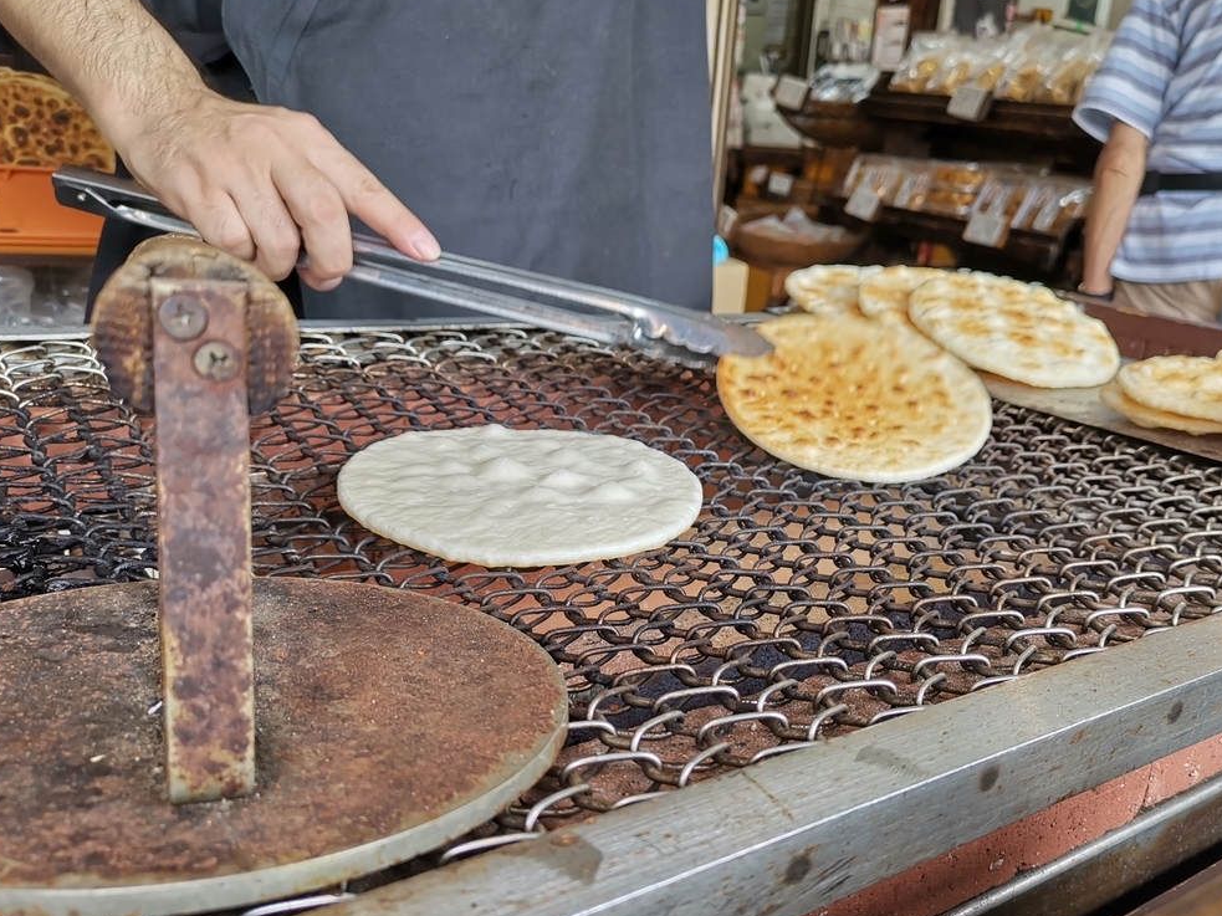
Judging by eye, the raw senbei dough is 50 centimetres from the camera.
Judging by eye, the metal tongs are 55 centimetres from the camera.
